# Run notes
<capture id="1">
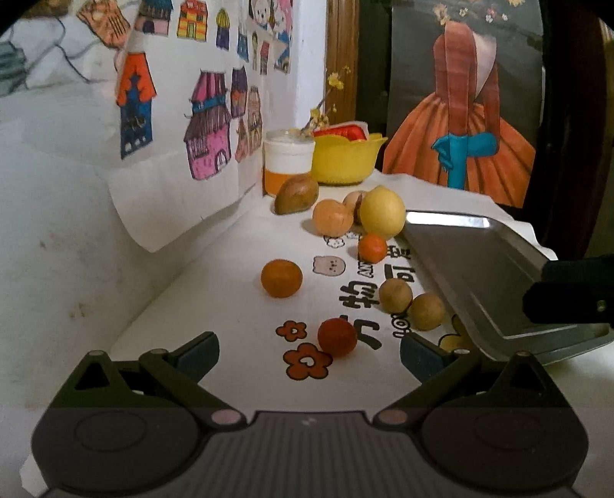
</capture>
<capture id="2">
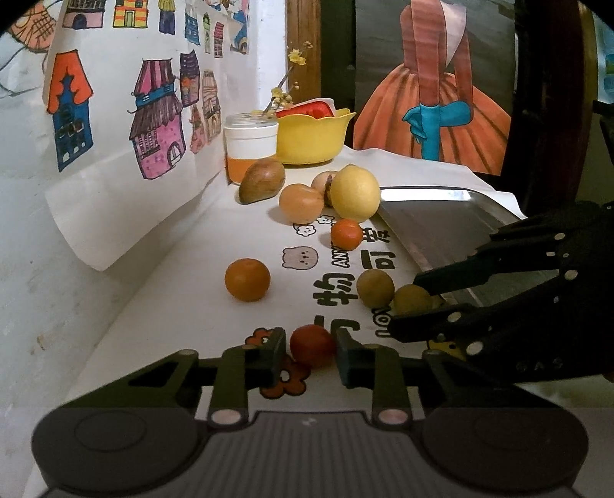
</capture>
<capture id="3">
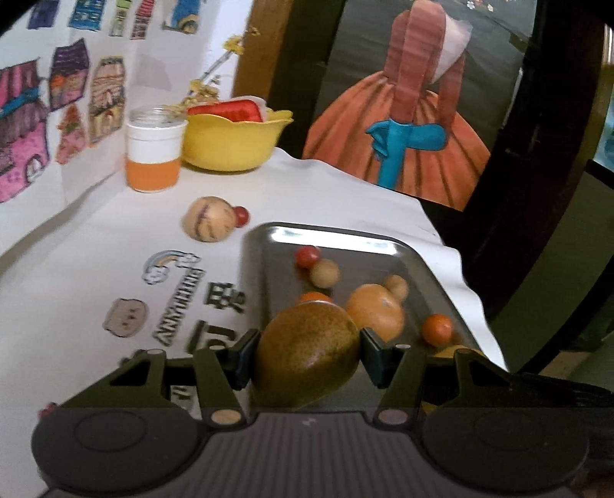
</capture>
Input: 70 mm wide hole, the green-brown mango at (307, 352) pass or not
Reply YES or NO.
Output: YES.
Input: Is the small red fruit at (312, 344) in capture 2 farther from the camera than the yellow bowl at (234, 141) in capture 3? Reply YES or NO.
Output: NO.
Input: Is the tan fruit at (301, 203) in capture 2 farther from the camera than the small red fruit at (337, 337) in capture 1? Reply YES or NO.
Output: YES.
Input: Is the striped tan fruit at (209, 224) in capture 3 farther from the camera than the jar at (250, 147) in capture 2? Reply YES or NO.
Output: NO.
